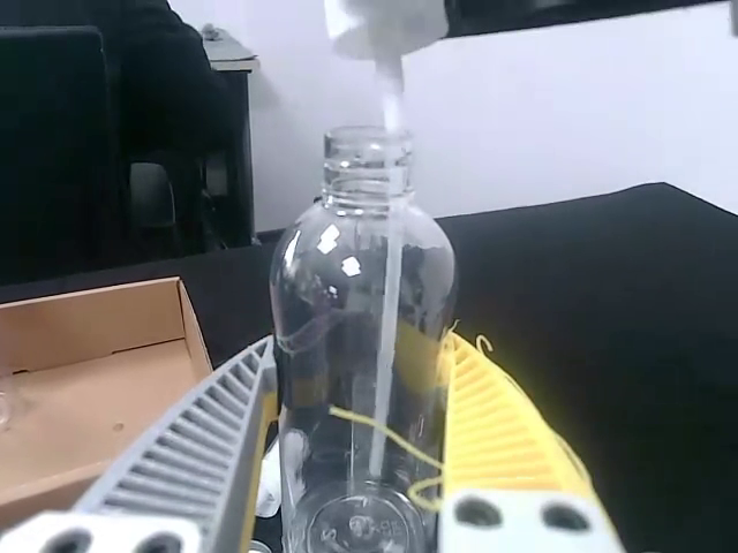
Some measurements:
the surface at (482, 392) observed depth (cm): 10
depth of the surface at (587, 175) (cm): 85
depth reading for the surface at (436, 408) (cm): 11
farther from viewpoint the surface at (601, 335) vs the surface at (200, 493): surface at (601, 335)
